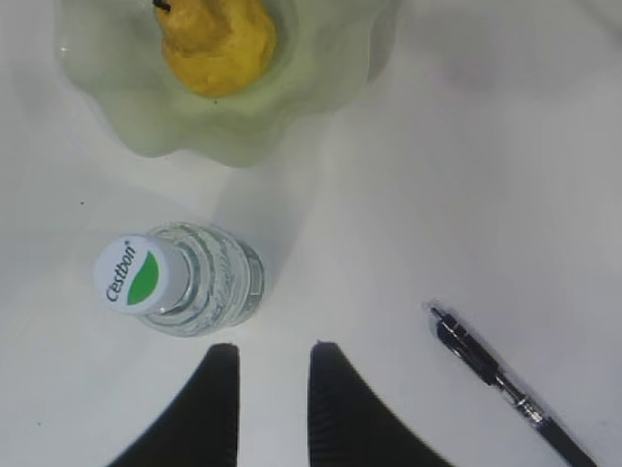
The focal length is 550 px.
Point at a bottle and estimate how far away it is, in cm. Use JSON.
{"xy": [186, 278], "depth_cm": 22.7}
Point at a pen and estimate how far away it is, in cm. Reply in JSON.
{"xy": [456, 338], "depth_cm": 35.0}
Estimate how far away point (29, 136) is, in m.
0.42
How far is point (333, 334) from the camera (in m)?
0.37
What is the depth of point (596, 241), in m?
0.35
